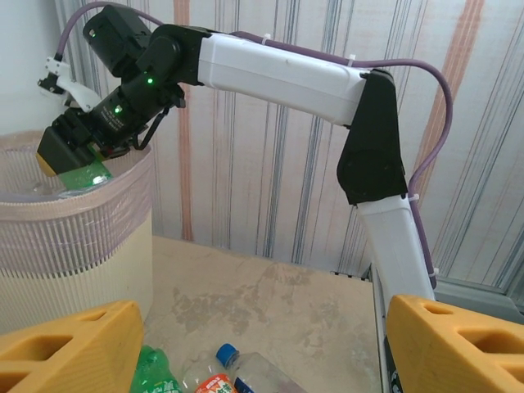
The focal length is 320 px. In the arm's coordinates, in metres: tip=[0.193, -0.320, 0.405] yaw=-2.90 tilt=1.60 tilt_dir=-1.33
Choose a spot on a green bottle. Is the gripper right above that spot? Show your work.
Green bottle: at (153, 377)
Spot straight below the gripper: below the image
Error right in the image: about -0.123 m
Error up in the image: about 0.207 m
Image right, in the arm's axes = (cos(yaw), sin(yaw)) = (cos(-2.90), sin(-2.90)) = (-0.971, -0.239)
Image up, in the arm's axes = (-sin(yaw), cos(yaw)) = (0.239, -0.971)
Move = error right * image right + error up * image up = -0.123 * (-0.971, -0.239) + 0.207 * (0.239, -0.971) = (0.169, -0.172) m
Goal = tip + move = (0.193, -0.320) + (0.169, -0.172) = (0.362, -0.492) m
Distance to move = sqrt(0.169^2 + (-0.172)^2) = 0.241 m
Lined up (within 0.02 m)? 0.241 >= 0.02, so no
